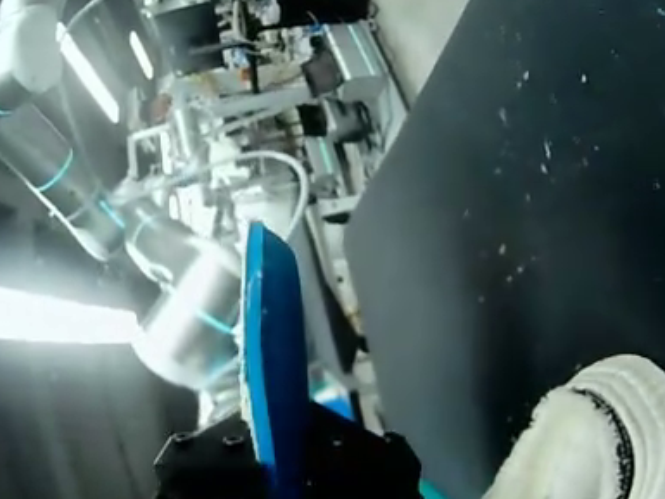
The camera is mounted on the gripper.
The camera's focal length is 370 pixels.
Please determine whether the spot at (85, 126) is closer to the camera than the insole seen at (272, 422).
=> nope
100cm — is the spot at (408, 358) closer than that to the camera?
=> yep
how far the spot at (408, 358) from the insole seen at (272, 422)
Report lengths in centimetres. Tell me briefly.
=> roughly 39cm
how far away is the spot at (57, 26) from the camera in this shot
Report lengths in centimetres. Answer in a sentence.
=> It's 34cm away.
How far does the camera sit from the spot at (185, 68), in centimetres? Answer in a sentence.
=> I'd estimate 196cm.
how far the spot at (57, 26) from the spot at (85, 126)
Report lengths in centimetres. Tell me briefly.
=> Approximately 443cm.
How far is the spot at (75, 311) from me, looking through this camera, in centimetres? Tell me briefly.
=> Maybe 217cm.
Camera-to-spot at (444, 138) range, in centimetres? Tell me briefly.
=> 25cm, roughly.
